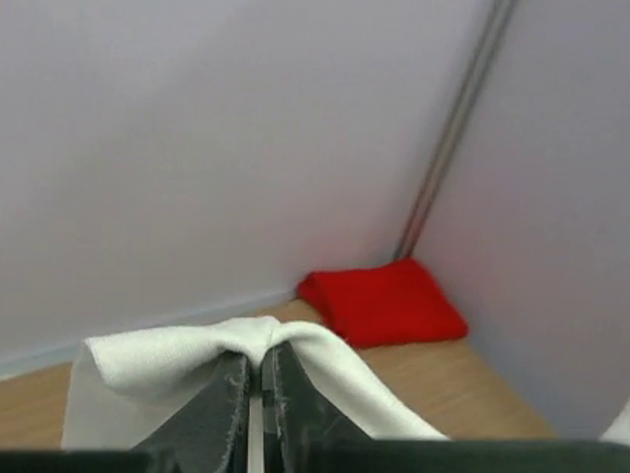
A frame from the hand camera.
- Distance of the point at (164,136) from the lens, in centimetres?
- About 76.2 cm.
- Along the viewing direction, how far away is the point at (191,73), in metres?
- About 0.731 m.
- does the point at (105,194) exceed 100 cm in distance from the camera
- No.
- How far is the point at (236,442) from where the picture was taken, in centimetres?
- About 8.1 cm.
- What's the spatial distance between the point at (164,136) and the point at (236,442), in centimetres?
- About 72.1 cm.
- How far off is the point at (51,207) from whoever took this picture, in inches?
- About 28.6 in.
